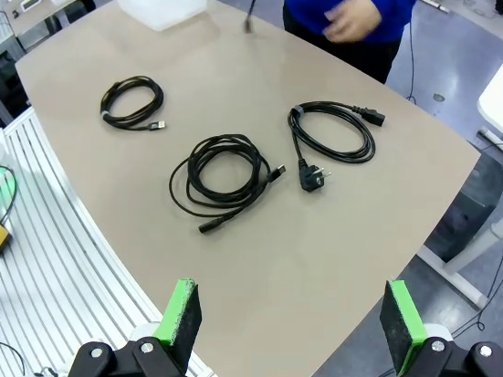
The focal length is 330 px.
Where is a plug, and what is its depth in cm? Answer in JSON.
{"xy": [311, 176], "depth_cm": 50.7}
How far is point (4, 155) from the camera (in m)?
0.753
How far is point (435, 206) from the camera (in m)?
0.511
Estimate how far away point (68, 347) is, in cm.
52.3
